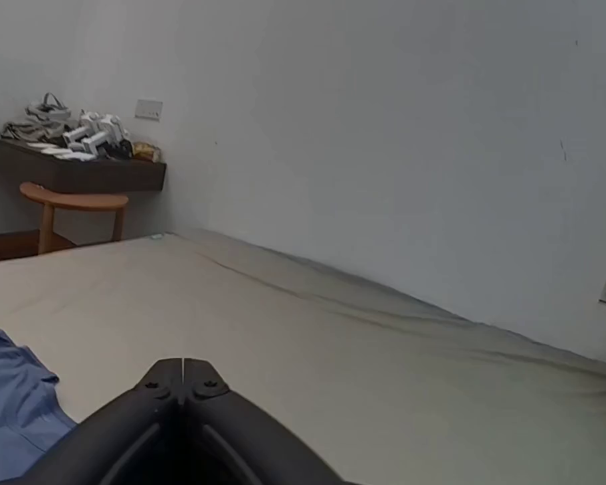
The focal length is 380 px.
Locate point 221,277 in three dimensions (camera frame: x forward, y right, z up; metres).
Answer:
(1.160, -0.249, -0.110)

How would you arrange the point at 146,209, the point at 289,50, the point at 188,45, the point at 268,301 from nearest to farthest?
the point at 268,301, the point at 289,50, the point at 188,45, the point at 146,209

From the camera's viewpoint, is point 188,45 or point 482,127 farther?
point 188,45

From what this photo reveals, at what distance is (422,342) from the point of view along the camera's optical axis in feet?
3.481

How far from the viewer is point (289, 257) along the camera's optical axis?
151.5 centimetres

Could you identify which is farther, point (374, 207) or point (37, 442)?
point (374, 207)

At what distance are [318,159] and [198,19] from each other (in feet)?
2.905

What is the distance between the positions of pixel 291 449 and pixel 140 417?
3.5 centimetres

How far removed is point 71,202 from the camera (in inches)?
44.58

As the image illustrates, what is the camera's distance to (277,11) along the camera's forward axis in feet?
4.600

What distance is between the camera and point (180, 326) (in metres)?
0.806

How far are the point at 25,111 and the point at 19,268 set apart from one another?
1457 millimetres

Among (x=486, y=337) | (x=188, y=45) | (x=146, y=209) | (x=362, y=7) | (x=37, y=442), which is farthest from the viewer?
(x=146, y=209)

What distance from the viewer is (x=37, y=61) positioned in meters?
1.603

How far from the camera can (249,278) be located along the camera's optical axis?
1.211 metres

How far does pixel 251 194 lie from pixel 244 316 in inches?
29.02

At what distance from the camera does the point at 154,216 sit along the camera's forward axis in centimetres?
176.6

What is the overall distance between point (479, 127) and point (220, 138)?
1.053 m

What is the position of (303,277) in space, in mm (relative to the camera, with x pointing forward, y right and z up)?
(1326, 4, -122)

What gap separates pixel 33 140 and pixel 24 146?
0.243 meters

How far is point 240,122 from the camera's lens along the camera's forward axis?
1.538m

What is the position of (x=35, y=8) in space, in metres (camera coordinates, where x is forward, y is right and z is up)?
(1.463, -1.423, 1.337)

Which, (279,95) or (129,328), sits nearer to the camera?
(129,328)
